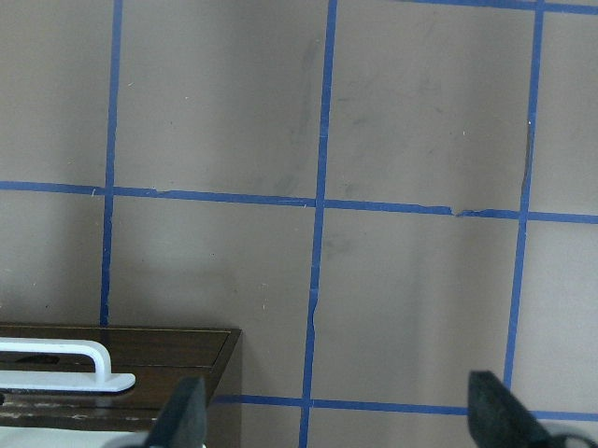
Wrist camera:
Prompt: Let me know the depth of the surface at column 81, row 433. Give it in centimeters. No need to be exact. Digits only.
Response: 34

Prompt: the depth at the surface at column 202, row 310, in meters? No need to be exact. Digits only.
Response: 0.51

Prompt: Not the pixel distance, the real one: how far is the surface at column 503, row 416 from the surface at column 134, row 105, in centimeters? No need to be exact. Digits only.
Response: 49

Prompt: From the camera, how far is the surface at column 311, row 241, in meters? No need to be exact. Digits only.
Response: 0.51

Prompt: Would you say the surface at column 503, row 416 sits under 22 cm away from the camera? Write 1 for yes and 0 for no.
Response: 1

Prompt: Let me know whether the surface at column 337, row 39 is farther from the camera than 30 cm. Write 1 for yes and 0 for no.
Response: 1

